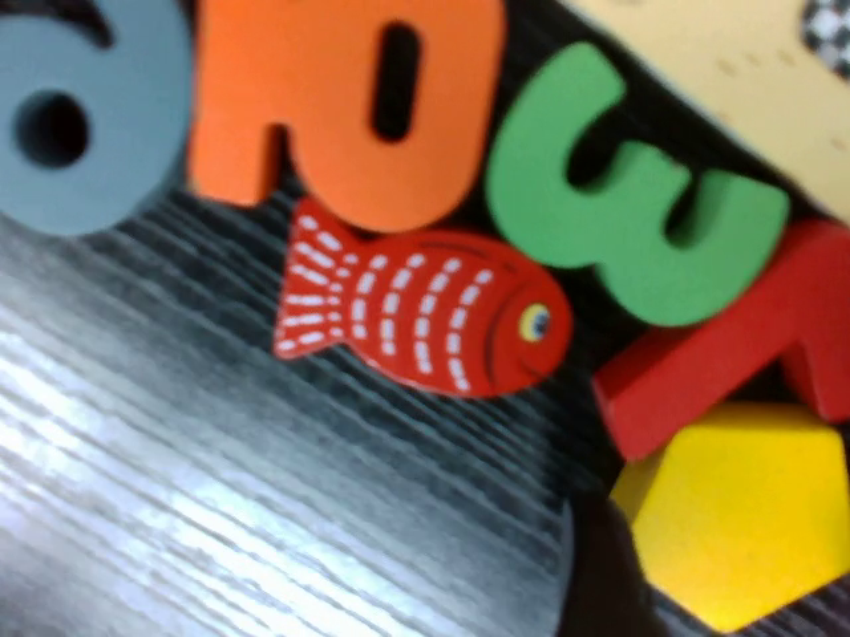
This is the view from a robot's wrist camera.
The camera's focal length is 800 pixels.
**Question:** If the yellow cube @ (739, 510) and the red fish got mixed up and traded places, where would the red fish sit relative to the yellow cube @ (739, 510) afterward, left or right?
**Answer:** right

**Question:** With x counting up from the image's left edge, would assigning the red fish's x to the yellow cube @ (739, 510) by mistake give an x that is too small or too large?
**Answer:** too small

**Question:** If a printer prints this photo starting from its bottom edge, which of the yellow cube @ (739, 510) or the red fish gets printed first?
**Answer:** the yellow cube

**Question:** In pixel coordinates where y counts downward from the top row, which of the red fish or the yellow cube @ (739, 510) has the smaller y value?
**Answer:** the red fish

